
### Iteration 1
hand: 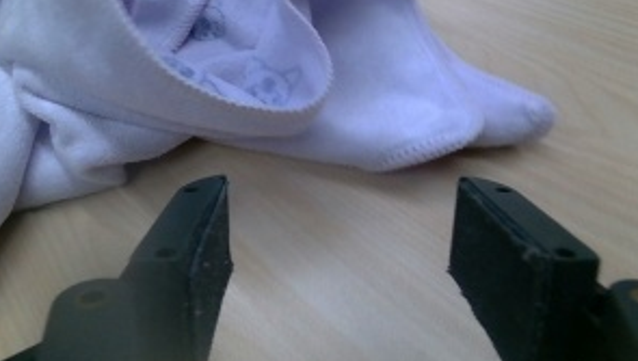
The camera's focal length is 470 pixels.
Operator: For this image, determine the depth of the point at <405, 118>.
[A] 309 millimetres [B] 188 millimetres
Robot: B
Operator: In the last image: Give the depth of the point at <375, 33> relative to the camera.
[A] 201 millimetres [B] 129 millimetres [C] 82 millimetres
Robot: A

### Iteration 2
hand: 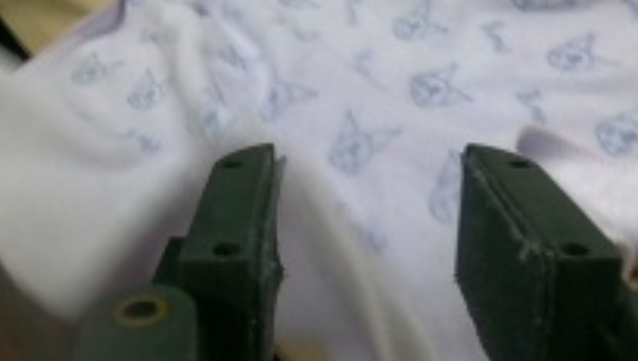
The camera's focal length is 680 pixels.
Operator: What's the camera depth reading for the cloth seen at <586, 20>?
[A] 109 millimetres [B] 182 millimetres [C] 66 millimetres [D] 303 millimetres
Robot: D
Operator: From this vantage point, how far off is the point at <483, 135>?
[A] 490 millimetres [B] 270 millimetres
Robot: B
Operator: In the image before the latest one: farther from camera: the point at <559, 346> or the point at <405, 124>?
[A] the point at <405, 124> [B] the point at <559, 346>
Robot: A
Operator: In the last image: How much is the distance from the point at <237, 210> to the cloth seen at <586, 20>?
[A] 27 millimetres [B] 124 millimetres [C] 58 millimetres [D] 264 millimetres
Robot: D
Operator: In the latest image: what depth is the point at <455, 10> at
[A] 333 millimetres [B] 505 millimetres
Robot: A
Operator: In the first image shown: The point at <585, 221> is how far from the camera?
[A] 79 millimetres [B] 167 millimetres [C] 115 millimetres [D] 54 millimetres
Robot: B
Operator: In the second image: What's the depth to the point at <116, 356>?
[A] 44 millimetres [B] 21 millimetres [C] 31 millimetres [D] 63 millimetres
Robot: D
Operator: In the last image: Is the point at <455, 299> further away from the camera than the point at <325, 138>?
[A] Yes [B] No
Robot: B
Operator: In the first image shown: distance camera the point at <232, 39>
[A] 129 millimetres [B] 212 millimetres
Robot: B
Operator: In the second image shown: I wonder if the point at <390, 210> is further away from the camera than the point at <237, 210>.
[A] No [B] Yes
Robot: B
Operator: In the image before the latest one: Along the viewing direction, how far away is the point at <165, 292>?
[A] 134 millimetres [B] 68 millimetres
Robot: B
